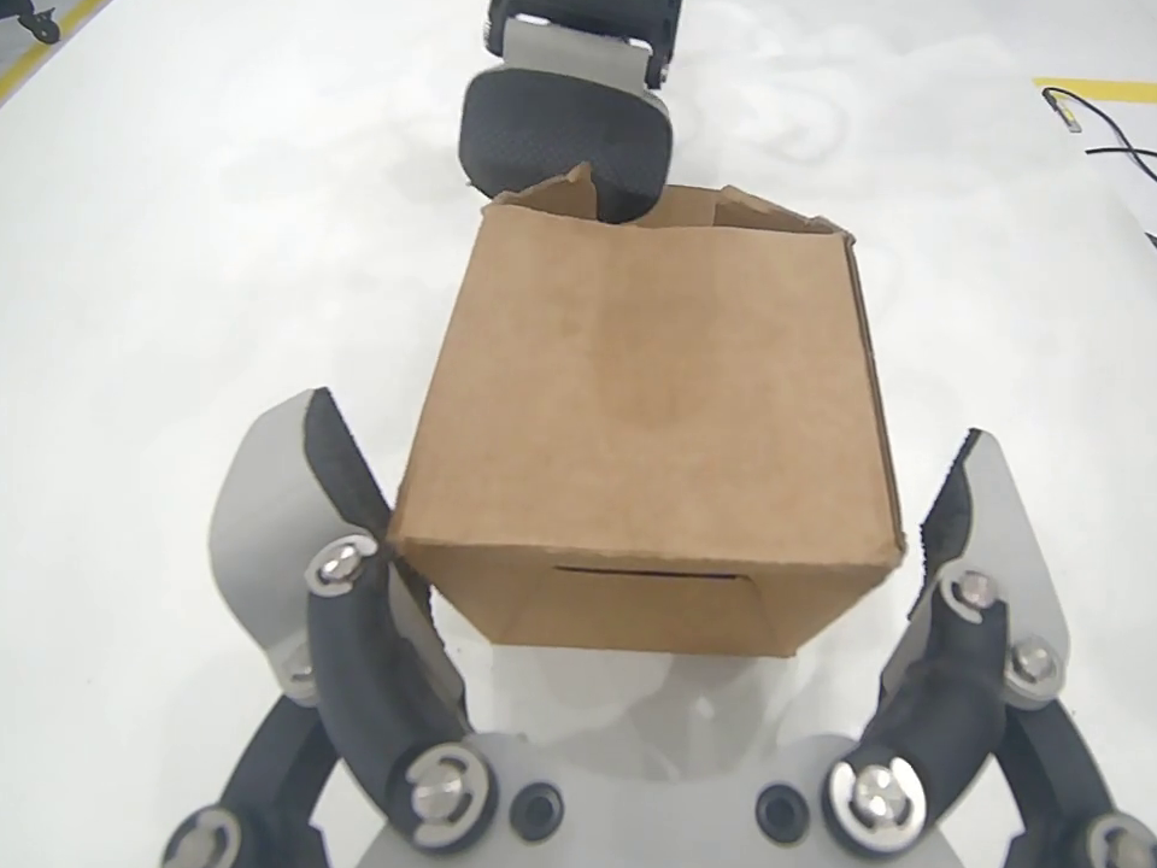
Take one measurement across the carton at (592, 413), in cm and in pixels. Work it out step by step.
Real span ≈ 8.3 cm
Endpoints: (424, 405), (886, 429)
Span in the image = sqrt((886 - 424)^2 + (429 - 405)^2) = 463 px
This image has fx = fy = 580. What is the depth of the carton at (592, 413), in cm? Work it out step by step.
Distance = focal length * real span / span in the image = 580 * 8.3 / 463 = 10.4 cm
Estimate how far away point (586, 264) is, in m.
0.119
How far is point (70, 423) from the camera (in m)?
0.184
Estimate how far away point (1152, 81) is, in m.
1.505
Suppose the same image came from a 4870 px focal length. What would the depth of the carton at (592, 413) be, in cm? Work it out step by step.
Distance = focal length * real span / span in the image = 4870 * 8.3 / 463 = 87.3 cm
